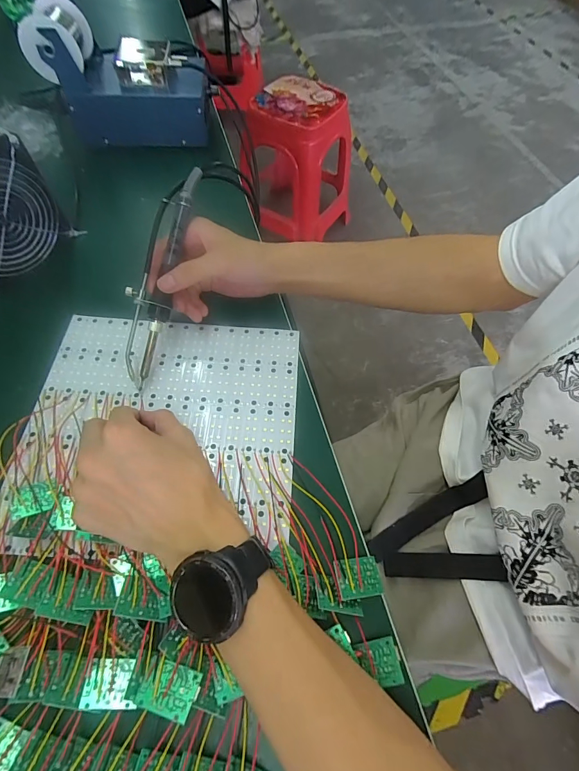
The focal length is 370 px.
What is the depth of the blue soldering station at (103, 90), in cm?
50.0
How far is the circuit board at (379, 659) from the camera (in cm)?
24.6
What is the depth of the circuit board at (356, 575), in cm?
27.3
